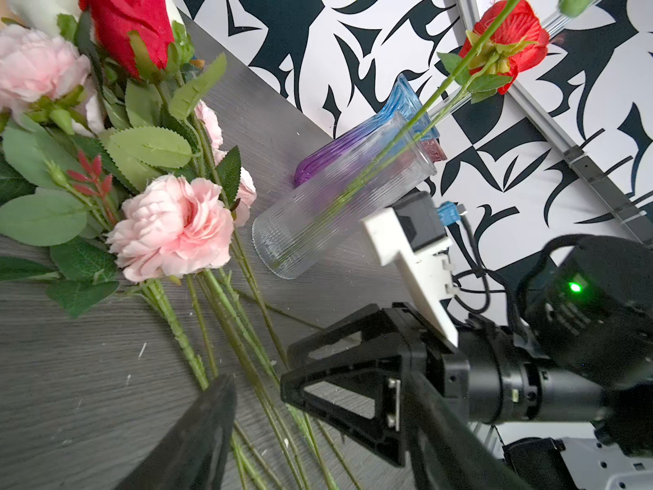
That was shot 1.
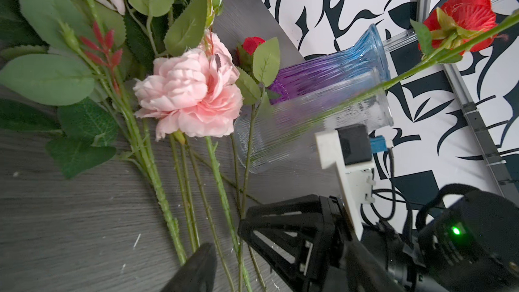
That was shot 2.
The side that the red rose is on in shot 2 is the right.
